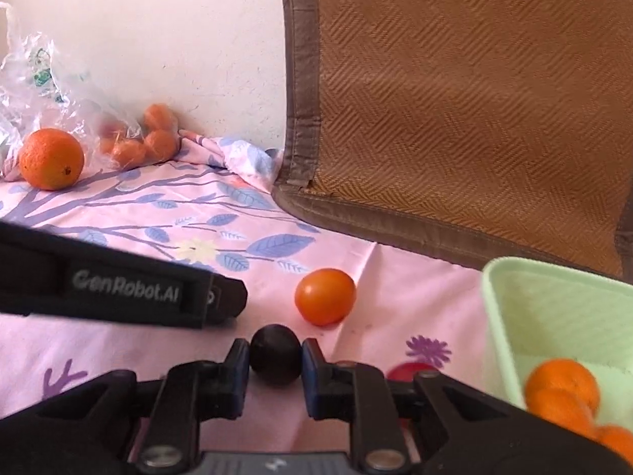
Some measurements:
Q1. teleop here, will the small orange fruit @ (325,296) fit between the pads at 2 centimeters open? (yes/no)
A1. No

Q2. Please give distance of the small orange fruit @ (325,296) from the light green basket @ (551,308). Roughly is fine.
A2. Around 13 centimeters

